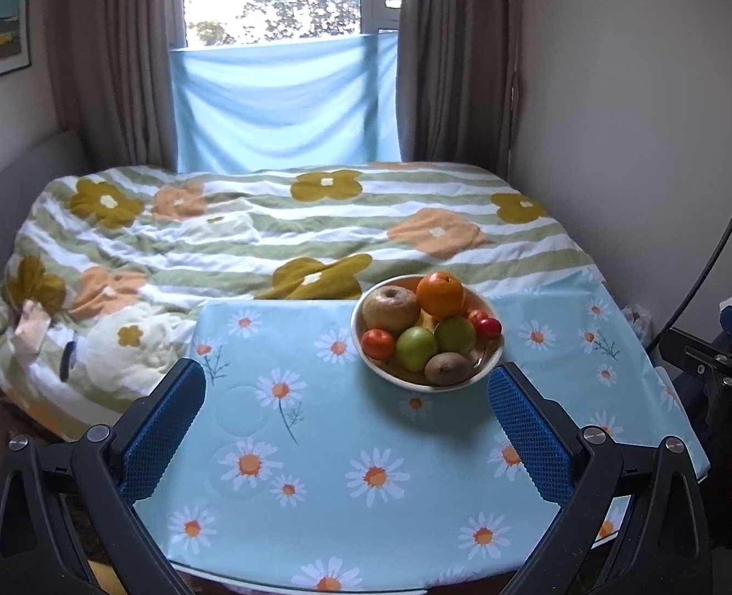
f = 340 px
The spot at pixel <469, 78> is how far from the camera? [centimeters]
Answer: ~123.3 centimeters.
Depth of the spot at pixel <243, 58> from the viewer? [centimeters]
Answer: ~118.1 centimeters.
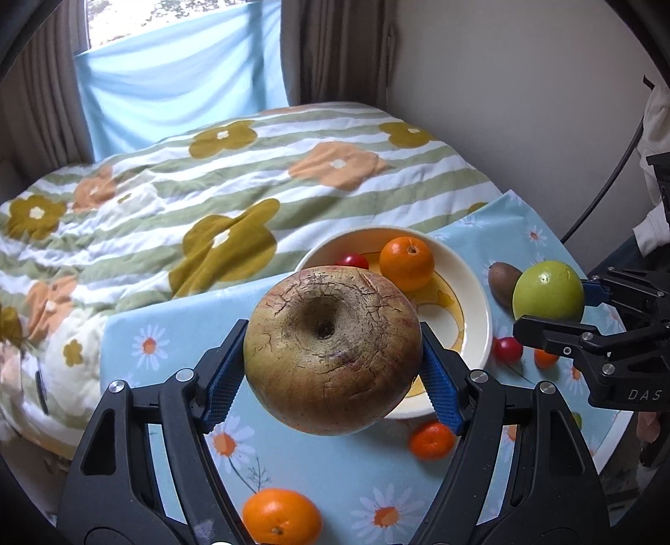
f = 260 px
The spot at pixel <446, 299> is how far from the camera? [centimeters]
Answer: ~26.0 centimeters.
Depth of the spot at pixel <278, 408> from the viewer? [centimeters]
Answer: ~7.1 centimeters.
